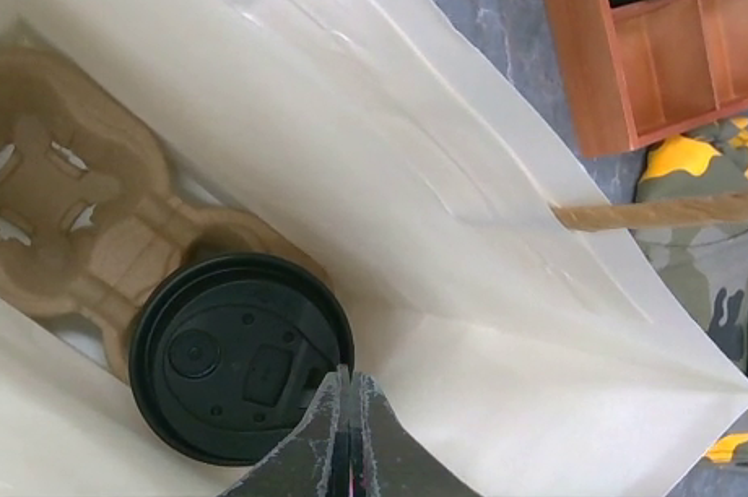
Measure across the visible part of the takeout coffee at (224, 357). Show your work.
Real size: about 8.5 cm
Edge pixels: (152, 430), (310, 273)
Apparent size = sqrt((310 - 152)^2 + (430 - 273)^2) = 223 px
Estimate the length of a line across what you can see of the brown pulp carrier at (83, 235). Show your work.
Real size: about 9.8 cm
Edge pixels: (29, 314), (154, 135)
Apparent size = sqrt((154 - 29)^2 + (314 - 135)^2) = 218 px
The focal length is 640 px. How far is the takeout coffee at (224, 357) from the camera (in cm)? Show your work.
Depth = focal length * real size / apparent size = 640 * 8.5 / 223 = 24.4 cm
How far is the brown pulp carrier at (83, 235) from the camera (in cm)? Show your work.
Depth = focal length * real size / apparent size = 640 * 9.8 / 218 = 28.8 cm
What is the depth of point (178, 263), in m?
0.307
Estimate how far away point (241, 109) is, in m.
0.201
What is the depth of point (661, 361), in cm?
15.2
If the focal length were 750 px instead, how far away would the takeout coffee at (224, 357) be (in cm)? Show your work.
Depth = focal length * real size / apparent size = 750 * 8.5 / 223 = 28.6 cm
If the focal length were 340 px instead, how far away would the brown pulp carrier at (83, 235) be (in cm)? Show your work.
Depth = focal length * real size / apparent size = 340 * 9.8 / 218 = 15.3 cm
